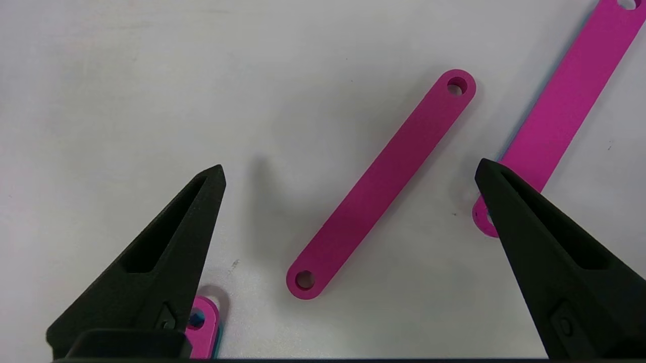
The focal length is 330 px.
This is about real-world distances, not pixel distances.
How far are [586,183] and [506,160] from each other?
42 mm

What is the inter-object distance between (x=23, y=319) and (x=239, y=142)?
0.14 metres

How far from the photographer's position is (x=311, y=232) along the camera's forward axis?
154 millimetres

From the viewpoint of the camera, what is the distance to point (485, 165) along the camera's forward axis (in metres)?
0.12

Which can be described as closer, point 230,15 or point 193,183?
point 193,183

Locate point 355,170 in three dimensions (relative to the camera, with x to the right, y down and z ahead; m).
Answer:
(0.014, -0.007, 0.156)

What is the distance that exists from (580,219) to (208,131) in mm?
179

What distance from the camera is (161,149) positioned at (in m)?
0.17

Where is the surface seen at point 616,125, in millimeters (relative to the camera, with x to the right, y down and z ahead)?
(132, -27, 148)

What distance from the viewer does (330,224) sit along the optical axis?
0.15 m

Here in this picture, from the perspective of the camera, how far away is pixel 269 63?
168mm

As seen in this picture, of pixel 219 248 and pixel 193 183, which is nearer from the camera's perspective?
pixel 193 183

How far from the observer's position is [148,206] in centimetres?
16.4

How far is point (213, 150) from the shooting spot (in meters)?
0.16

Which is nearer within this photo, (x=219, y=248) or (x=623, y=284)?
(x=623, y=284)

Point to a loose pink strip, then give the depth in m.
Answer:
[383,184], 0.146 m

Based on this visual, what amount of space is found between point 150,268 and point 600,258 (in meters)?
0.11

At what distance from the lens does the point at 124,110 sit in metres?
0.17
